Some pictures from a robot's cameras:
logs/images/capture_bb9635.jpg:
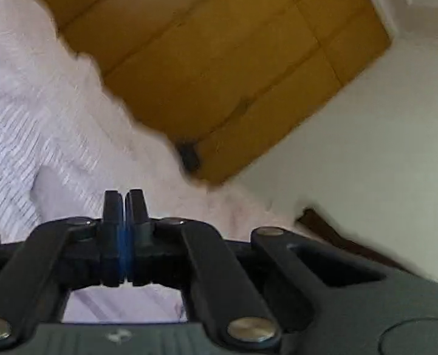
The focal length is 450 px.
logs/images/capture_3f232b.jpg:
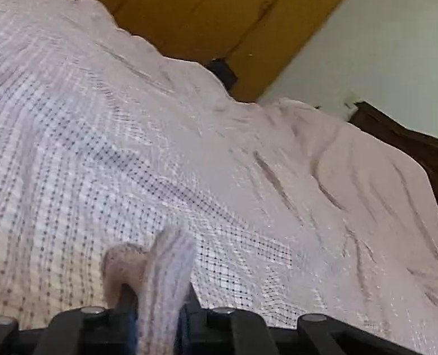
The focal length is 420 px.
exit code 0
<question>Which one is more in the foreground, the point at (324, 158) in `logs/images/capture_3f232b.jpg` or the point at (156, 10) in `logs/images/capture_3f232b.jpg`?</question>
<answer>the point at (324, 158) in `logs/images/capture_3f232b.jpg`</answer>
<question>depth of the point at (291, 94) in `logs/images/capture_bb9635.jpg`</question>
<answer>13.0 feet</answer>
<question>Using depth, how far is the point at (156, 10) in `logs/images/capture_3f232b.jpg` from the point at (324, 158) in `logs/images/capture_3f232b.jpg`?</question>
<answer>6.8 feet</answer>
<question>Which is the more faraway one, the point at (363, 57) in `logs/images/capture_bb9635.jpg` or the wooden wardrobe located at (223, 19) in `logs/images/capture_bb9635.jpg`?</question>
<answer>the point at (363, 57) in `logs/images/capture_bb9635.jpg`</answer>
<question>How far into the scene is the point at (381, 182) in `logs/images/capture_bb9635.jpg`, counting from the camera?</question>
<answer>9.9 feet</answer>
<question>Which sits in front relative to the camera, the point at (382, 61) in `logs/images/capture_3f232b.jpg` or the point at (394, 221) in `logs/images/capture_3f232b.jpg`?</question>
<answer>the point at (394, 221) in `logs/images/capture_3f232b.jpg`</answer>
